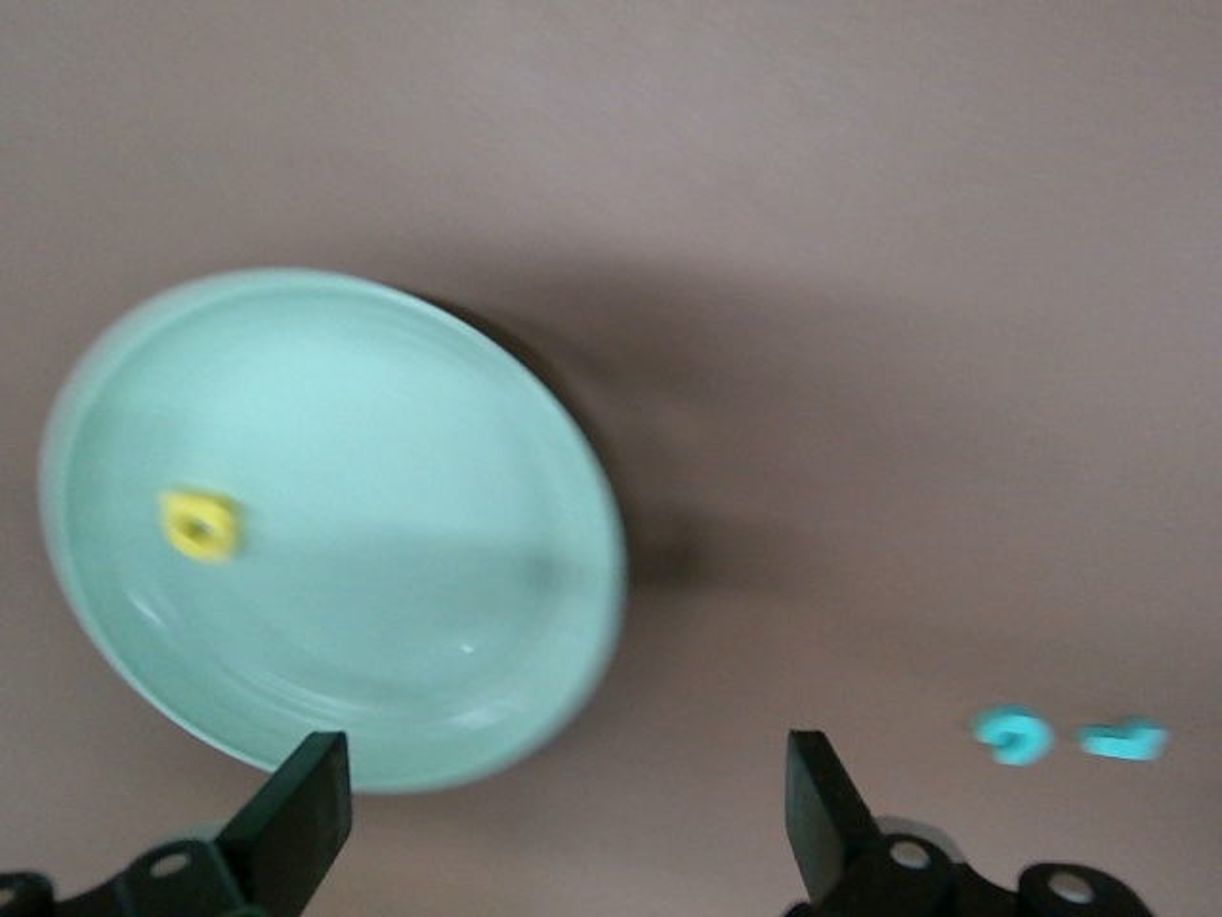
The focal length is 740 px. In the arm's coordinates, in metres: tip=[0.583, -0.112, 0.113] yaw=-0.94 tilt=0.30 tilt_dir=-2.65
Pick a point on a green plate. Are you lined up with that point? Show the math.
Green plate: at (380, 440)
Where the gripper would land: (597, 542)
Error right in the image ≈ -0.078 m
Error up in the image ≈ 0.030 m
Image right, in the arm's axes = (cos(yaw), sin(yaw)) = (cos(-0.94), sin(-0.94)) = (0.590, -0.808)
Image up, in the arm's axes = (-sin(yaw), cos(yaw)) = (0.808, 0.590)
Move = error right × image right + error up × image up = -0.078 × (0.590, -0.808) + 0.030 × (0.808, 0.590) = (-0.022, 0.081) m
Goal = tip + move = (0.583, -0.112) + (-0.022, 0.081) = (0.561, -0.031) m
Distance to move = √((-0.022)² + 0.081²) = 0.084 m
Lined up (within 0.02 m)? 0.084 ≥ 0.02, so no
